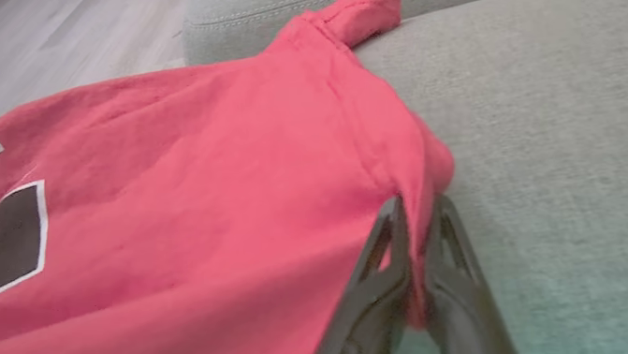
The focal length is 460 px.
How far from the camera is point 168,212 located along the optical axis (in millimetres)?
180

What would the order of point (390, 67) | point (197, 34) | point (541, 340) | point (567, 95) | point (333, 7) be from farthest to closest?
point (197, 34) > point (333, 7) > point (390, 67) > point (567, 95) > point (541, 340)

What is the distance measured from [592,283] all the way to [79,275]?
16.3cm

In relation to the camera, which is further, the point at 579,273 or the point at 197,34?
the point at 197,34

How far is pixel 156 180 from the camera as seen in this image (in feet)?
0.65

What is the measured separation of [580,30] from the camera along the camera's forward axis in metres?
0.20

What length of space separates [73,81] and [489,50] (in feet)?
4.58

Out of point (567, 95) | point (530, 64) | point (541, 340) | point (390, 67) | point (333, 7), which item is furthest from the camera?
point (333, 7)

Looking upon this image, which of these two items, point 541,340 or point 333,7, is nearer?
point 541,340

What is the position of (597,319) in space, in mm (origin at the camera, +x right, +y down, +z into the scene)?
(77, 39, 113)

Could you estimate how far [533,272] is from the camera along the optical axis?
130 mm

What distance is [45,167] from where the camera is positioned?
218mm

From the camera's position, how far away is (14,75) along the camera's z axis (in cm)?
159.3

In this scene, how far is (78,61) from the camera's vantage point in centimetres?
148.0

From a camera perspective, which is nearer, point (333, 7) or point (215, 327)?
point (215, 327)

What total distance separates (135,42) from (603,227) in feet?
4.83

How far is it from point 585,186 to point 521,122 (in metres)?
0.04

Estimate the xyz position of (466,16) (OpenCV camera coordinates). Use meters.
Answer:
(0.088, -0.095, 0.259)

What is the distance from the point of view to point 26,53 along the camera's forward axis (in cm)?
169.0

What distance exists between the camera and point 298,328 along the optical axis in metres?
0.12

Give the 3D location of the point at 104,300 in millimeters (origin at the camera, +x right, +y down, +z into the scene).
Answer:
(-66, 39, 163)

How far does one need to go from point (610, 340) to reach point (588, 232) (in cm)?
3.5

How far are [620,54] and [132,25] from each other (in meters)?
1.56
